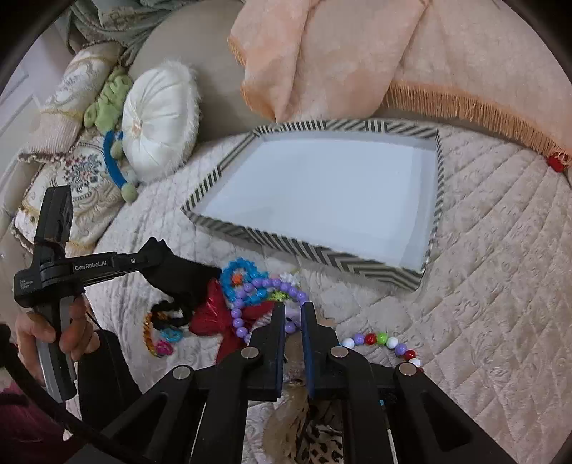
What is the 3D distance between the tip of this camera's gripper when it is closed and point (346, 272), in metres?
0.089

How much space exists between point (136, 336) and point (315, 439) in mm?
274

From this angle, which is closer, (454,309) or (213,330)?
(454,309)

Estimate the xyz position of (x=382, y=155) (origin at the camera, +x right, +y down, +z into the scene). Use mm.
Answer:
(132, -137, 266)

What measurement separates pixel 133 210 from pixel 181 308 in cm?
48.1

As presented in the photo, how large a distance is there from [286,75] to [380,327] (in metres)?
0.441

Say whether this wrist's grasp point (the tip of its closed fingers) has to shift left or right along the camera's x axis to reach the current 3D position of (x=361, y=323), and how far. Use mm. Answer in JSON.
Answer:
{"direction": "right", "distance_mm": 59}

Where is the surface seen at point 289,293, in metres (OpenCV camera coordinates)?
(0.001, 0.036, 0.195)

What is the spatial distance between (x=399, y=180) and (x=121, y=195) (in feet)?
2.626

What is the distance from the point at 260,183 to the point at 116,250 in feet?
1.362

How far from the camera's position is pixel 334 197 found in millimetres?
253

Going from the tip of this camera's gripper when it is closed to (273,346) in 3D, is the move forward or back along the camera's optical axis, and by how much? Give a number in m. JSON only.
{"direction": "back", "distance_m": 0.044}

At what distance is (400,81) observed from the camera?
0.239 m

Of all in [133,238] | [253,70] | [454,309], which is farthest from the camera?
[133,238]

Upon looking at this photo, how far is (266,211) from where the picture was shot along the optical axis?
28.2 cm

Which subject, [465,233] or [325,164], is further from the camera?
[325,164]

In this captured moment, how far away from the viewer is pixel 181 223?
14.16 inches

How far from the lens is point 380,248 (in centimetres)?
19.6

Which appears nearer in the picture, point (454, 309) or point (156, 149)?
point (454, 309)

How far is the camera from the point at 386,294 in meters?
0.174

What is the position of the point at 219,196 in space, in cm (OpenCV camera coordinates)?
(-11.4, -9.6, 34.8)

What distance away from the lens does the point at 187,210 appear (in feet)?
0.984

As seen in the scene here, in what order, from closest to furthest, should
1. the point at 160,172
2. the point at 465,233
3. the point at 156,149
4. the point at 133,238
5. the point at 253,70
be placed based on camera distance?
1. the point at 465,233
2. the point at 253,70
3. the point at 133,238
4. the point at 156,149
5. the point at 160,172

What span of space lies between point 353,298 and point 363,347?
1.77 inches

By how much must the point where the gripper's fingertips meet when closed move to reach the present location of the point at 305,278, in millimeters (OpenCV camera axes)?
(16, -12, 80)

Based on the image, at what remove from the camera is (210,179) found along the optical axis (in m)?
0.337

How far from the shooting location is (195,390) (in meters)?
0.061
